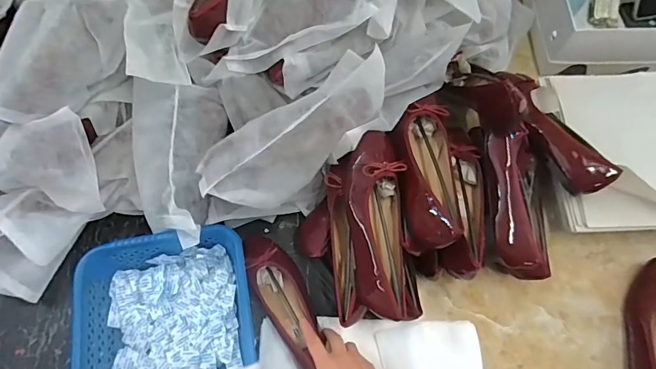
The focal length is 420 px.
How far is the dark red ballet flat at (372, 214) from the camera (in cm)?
58.9
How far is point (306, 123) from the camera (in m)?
0.544
